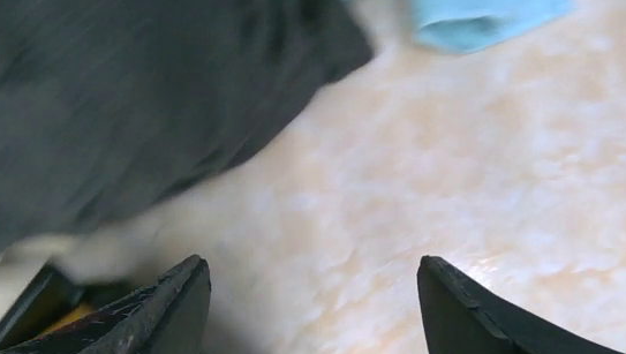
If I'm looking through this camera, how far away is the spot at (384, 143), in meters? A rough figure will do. 0.37 meters.
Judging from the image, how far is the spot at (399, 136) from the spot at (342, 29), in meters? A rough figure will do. It's about 0.09 meters.
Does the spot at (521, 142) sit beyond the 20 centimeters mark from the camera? Yep
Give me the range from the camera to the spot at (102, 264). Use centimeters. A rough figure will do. Roughly 37 centimeters from the viewpoint.
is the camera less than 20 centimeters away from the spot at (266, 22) Nope
